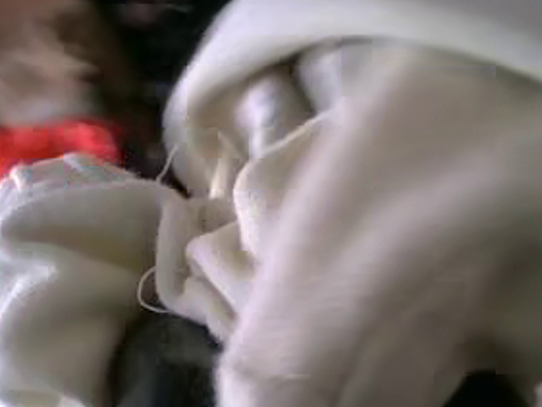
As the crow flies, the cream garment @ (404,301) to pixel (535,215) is 13 millimetres.
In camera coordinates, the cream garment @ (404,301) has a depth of 60 millimetres.
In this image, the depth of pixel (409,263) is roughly 61 millimetres.
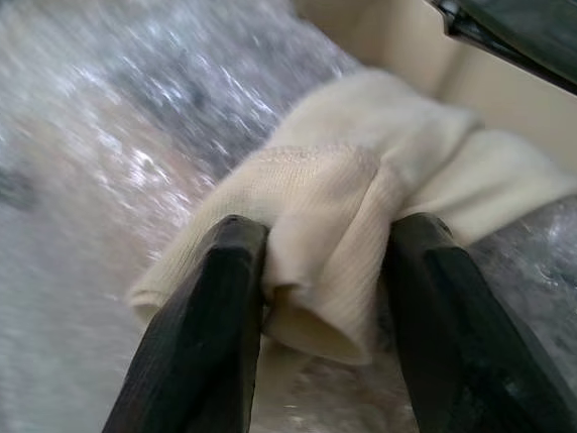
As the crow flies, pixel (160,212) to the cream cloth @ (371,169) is 60 millimetres.
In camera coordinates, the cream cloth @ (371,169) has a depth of 92 millimetres.
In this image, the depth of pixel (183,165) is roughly 116 millimetres.
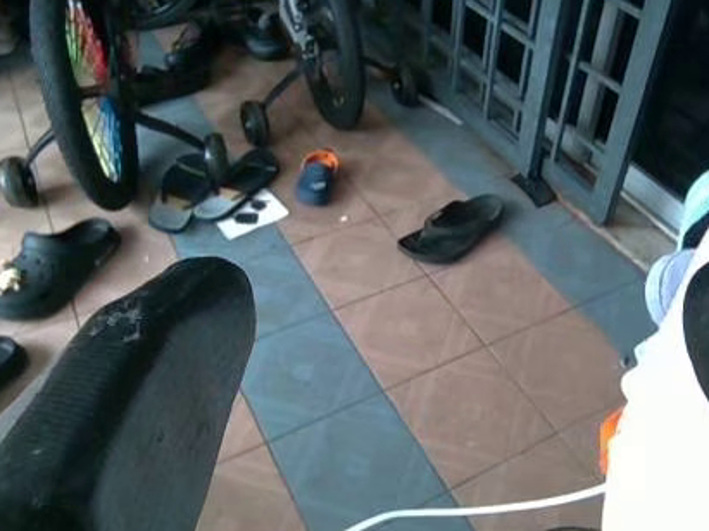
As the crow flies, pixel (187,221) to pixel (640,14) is 866 millimetres.
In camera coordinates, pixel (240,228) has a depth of 1334 millimetres.
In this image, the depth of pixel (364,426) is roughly 1045 millimetres.
